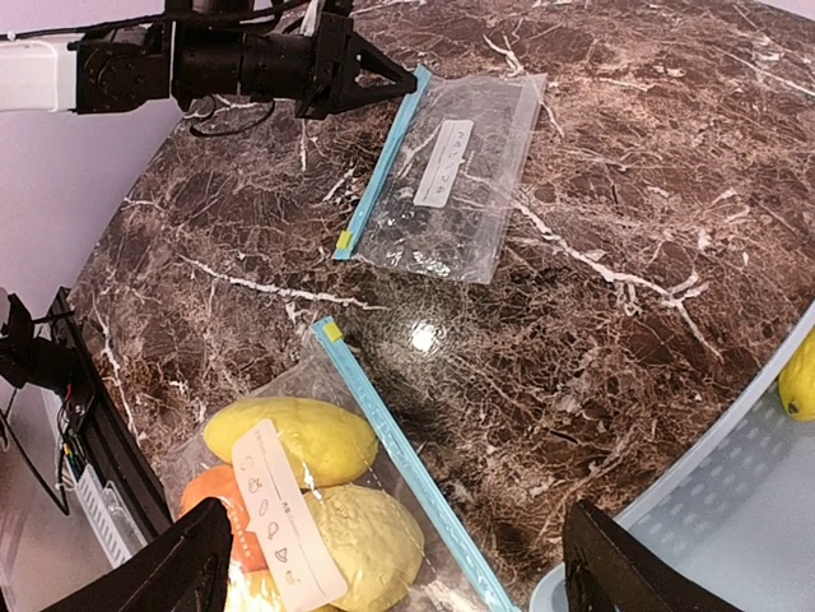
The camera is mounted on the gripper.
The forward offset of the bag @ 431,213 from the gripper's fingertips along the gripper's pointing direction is 10.2 inches.
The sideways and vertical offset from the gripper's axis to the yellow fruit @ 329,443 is 1.5 inches to the left and 3.1 inches down.
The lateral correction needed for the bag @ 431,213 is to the right.
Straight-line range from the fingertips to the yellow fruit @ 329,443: 5.7 inches.
